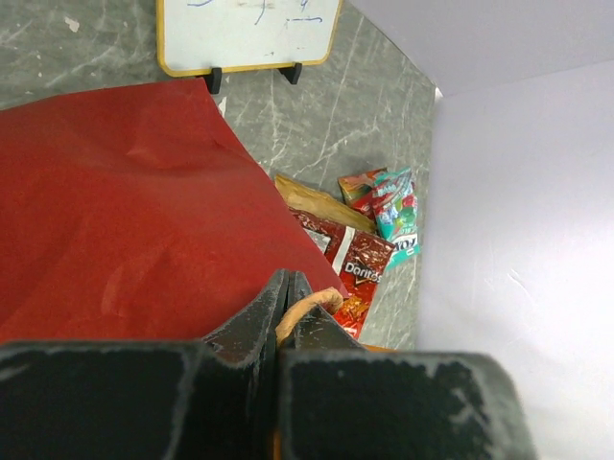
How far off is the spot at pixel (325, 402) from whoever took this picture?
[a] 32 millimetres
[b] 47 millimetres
a
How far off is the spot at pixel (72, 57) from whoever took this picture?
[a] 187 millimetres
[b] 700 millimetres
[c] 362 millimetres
c
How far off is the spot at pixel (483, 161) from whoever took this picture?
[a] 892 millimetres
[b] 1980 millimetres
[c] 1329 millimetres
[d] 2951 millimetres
a
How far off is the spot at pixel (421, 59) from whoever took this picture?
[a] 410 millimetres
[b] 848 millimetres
b
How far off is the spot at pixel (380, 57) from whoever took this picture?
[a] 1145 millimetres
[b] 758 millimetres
b
